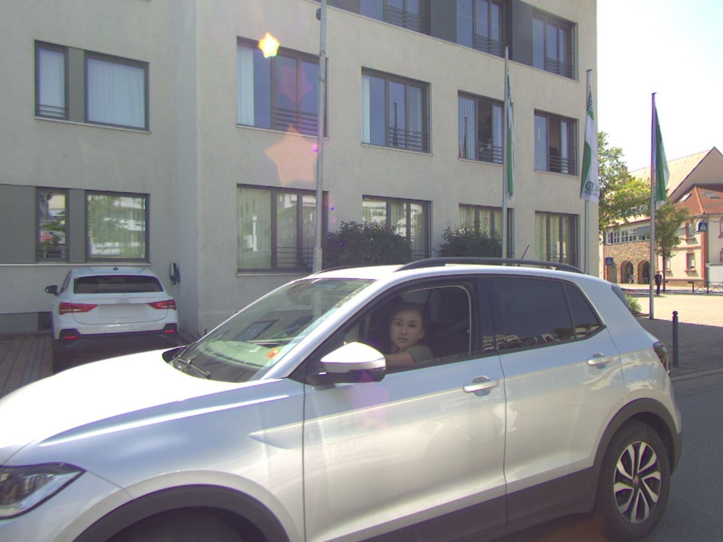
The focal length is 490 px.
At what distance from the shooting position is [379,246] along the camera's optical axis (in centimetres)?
1089

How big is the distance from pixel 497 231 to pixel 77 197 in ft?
35.8

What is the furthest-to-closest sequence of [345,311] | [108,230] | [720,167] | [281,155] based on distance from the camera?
[720,167]
[108,230]
[281,155]
[345,311]

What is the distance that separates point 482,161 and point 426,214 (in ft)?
8.82

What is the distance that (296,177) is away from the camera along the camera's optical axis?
11907 millimetres

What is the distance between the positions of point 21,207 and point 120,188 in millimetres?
2165

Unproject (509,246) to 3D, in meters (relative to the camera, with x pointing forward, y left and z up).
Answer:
(15.98, -4.73, 0.76)

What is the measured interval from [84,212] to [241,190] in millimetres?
4090

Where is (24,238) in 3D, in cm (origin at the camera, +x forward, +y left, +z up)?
(1114, 772, 72)

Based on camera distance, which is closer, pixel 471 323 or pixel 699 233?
pixel 471 323

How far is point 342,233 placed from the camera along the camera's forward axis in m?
10.7

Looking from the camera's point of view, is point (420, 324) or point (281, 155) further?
point (281, 155)

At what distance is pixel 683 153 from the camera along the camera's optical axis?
6183cm

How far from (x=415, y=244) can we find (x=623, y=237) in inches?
2336

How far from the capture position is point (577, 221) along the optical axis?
1773 centimetres

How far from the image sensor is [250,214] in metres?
11.8

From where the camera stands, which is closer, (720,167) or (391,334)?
(391,334)

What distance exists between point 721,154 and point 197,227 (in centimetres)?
6787

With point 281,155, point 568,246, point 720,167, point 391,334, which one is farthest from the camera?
point 720,167

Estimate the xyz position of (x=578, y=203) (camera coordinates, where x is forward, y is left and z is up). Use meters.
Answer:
(17.75, -7.67, 2.29)

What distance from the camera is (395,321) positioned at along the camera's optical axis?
357 centimetres

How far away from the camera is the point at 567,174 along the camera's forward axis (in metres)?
17.4

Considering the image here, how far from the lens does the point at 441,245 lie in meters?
12.8
